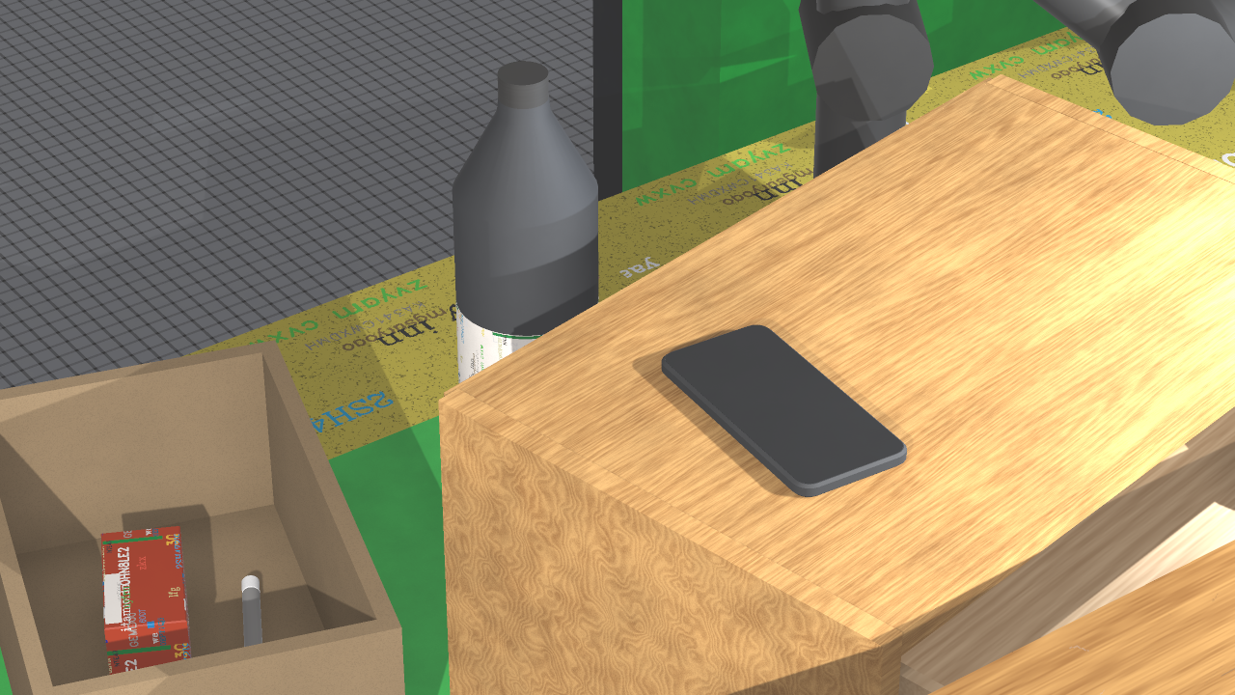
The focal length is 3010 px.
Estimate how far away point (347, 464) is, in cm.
197.3
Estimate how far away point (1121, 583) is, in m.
1.651
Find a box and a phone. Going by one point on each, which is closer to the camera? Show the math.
Box: pixel (145, 598), depth: about 176.3 cm
Phone: pixel (783, 410), depth: about 157.5 cm
Depths: 157.5 < 176.3
Closer: phone
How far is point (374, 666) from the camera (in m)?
1.650
